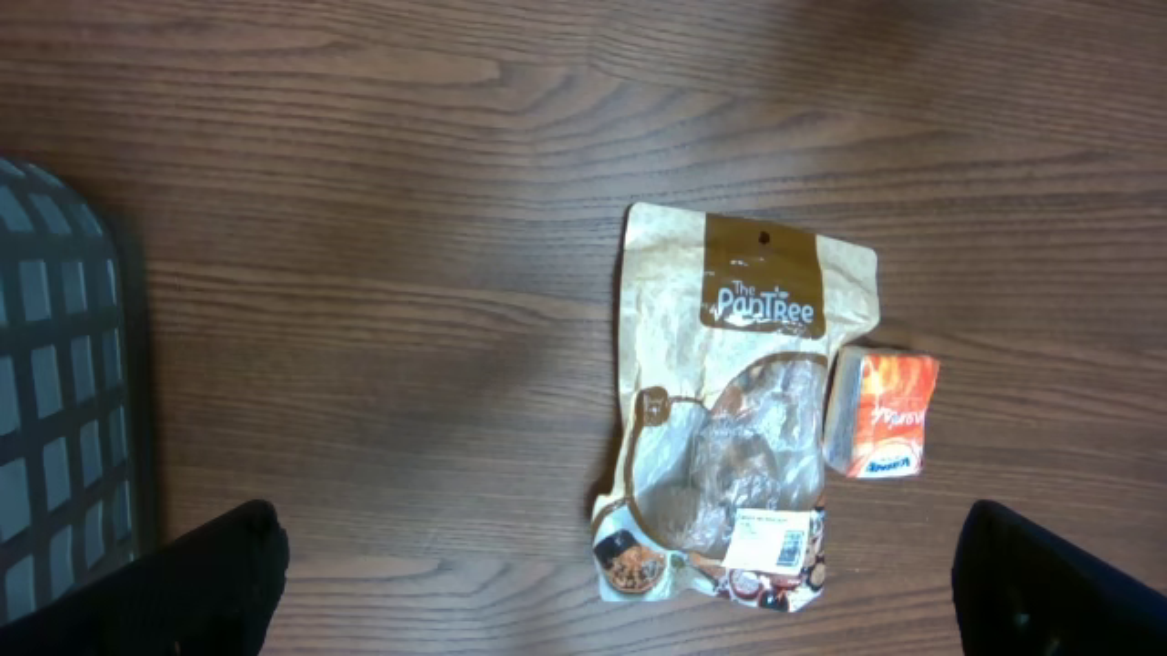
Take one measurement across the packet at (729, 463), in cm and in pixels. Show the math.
True size: about 21.3 cm
Edges: (714, 594), (757, 223)
Size in pixels = sqrt((757 - 714)^2 + (594 - 223)^2) = 373 px
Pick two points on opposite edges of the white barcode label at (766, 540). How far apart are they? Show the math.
True size: about 3.6 cm
Edges: (762, 572), (770, 510)
Size in pixels = sqrt((770 - 762)^2 + (572 - 510)^2) = 63 px
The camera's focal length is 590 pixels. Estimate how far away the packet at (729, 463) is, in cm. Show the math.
Distance = focal length * true size / size in pixels = 590 * 21.3 / 373 = 33.7 cm
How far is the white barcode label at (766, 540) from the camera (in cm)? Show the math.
Distance = focal length * true size / size in pixels = 590 * 3.6 / 63 = 33.7 cm
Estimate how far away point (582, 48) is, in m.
0.32
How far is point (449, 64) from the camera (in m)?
0.31
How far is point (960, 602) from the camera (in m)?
0.09
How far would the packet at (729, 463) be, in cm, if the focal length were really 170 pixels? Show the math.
Distance = focal length * true size / size in pixels = 170 * 21.3 / 373 = 9.7 cm
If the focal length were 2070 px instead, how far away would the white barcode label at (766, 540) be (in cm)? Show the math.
Distance = focal length * true size / size in pixels = 2070 * 3.6 / 63 = 118.3 cm
